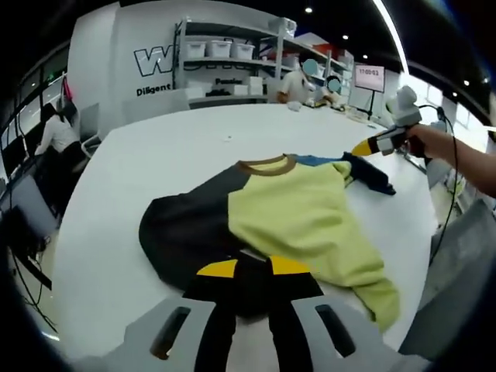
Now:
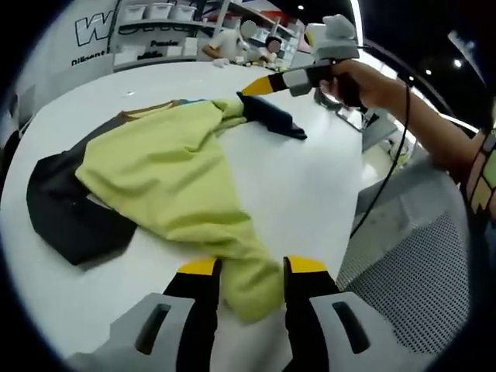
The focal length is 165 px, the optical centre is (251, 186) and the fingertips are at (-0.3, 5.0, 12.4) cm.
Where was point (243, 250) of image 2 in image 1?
[385, 285]
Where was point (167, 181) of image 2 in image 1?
[332, 242]
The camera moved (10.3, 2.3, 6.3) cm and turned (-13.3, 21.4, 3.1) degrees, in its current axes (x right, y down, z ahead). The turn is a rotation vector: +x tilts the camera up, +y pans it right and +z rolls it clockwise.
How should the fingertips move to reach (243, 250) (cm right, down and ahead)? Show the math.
Match in image 1: (385, 285)
Lens distortion: too large to triangulate
Depth ≈ 11.9 cm
Right of the camera ≈ -0.6 cm
Down from the camera ≈ 4.9 cm
Offset = (right, down, depth) - fingertips = (-0.6, 4.9, 11.9) - (-0.3, 5.0, 12.4) = (-0.3, -0.1, -0.5) cm
Between the fingers? yes
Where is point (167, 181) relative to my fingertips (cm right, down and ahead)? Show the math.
Match in image 1: (332, 242)
Lens distortion: too large to triangulate
Depth ≈ 13.3 cm
Right of the camera ≈ -7.5 cm
Down from the camera ≈ -0.4 cm
Offset = (right, down, depth) - fingertips = (-7.5, -0.4, 13.3) - (-0.3, 5.0, 12.4) = (-7.2, -5.4, 0.9) cm
Between the fingers? no
